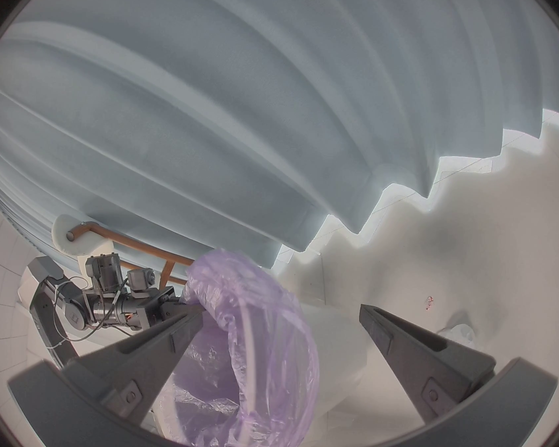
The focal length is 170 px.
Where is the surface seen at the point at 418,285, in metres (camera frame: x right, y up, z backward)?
(0.316, -0.139, -0.305)

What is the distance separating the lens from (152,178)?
0.313 m

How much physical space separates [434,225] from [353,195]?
0.221 m

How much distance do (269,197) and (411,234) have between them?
388 millimetres

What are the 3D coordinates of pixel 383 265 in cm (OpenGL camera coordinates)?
(27.0, -10.9, -39.4)

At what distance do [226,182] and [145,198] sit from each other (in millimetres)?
254

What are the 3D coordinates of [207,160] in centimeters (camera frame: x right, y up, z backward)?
(-16.2, 14.1, -35.8)

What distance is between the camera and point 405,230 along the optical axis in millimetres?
382

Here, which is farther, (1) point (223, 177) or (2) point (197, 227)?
(2) point (197, 227)

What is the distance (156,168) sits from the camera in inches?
12.16

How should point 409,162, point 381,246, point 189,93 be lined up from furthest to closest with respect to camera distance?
point 381,246
point 409,162
point 189,93

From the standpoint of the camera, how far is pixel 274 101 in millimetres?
247

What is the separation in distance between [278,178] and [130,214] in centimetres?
53.6

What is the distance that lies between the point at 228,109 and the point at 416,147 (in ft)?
1.149

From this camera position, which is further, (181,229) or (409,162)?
(181,229)

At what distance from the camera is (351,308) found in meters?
0.409

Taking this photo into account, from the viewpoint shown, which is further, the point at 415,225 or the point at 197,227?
the point at 197,227

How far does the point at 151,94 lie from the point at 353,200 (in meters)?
0.521

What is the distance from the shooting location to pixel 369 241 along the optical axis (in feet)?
1.485

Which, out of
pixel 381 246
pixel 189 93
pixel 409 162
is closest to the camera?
pixel 189 93

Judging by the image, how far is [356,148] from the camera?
35.5 cm

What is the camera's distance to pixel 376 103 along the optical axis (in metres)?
0.231

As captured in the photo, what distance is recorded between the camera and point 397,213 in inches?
16.54
